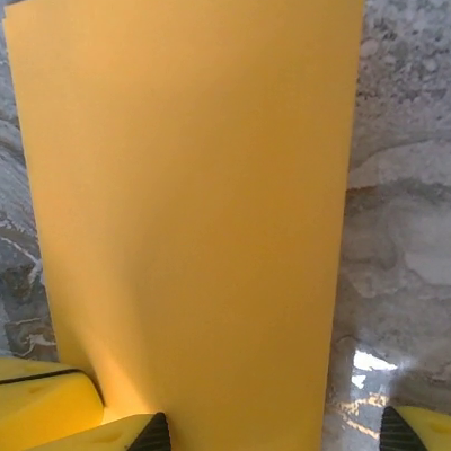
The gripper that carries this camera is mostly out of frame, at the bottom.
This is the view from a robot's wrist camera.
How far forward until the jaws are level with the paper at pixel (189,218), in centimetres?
0.8cm
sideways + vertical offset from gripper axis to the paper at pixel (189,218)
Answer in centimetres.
1.6cm left / 4.5cm up
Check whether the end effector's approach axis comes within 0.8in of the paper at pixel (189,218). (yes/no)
no
